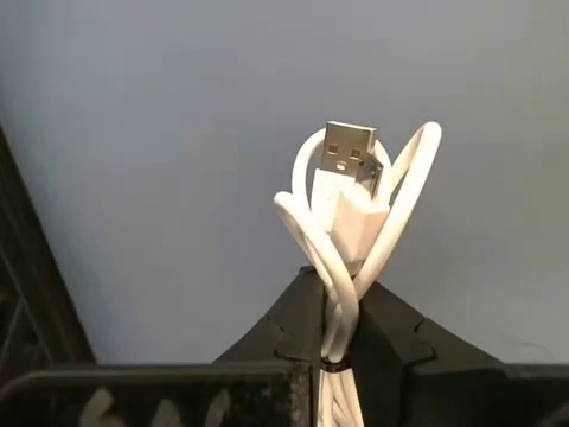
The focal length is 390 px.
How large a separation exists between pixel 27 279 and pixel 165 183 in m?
0.069

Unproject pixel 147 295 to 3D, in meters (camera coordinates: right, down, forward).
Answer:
(-0.061, 0.037, 0.174)

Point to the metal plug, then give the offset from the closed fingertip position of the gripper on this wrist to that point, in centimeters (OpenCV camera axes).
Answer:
(349, 148), offset (0.2, -3.6, -1.3)

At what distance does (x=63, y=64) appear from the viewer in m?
0.136

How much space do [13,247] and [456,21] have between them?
0.178 meters

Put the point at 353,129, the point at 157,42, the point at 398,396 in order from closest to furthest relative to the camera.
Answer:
the point at 398,396 < the point at 353,129 < the point at 157,42

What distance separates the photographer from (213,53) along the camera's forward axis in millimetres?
130

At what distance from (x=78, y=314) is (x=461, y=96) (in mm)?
187

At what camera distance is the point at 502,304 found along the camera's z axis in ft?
0.530

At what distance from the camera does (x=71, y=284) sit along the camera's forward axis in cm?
17.4

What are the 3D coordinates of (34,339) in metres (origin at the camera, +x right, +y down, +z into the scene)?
(-0.100, 0.051, 0.156)

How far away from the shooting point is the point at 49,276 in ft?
0.541

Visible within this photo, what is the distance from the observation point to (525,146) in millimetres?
133

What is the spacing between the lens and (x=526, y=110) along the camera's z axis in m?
0.128

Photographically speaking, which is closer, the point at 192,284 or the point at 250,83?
the point at 250,83

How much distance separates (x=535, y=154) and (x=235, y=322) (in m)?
0.139

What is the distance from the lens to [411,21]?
0.396 feet

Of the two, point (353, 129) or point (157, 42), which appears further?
point (157, 42)
